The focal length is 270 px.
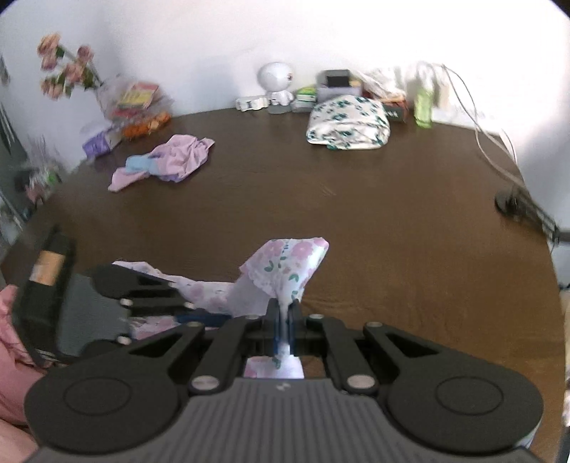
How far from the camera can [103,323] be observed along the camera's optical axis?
180 millimetres

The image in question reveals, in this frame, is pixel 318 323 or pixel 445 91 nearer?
pixel 318 323

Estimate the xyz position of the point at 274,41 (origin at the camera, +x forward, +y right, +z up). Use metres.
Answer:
(0.552, -0.028, 0.523)

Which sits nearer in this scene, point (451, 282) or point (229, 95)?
point (451, 282)

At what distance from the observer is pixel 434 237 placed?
30.7cm

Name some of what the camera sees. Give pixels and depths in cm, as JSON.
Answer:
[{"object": "pink floral garment", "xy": [285, 267], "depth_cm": 14.6}, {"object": "table", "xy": [356, 199], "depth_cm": 37.7}]

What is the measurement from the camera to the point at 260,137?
1.845 ft

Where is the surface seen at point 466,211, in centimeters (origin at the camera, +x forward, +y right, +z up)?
(32.4, 26.4, 4.6)

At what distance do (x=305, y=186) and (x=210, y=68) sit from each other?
57.0 centimetres

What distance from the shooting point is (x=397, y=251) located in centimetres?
30.6

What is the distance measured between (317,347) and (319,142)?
0.455 metres

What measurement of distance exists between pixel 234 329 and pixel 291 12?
70.7 cm

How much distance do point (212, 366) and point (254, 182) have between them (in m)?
0.412

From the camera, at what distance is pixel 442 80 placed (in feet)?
1.461

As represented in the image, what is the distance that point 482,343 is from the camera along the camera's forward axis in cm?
20.9

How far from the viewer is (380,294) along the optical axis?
27.6cm

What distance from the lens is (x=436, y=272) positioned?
0.905ft

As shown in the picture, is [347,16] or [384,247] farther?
[347,16]
